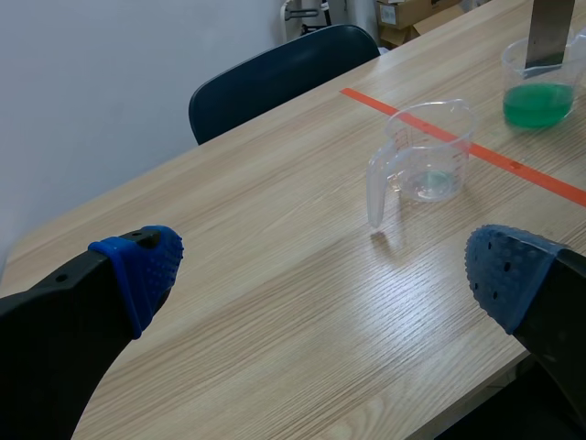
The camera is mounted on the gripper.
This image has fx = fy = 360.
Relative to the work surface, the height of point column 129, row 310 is 23.5 cm.
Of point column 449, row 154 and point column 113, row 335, point column 449, row 154 is lower.
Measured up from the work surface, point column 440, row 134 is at 5.4 cm.
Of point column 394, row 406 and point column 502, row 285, point column 394, row 406 is lower.
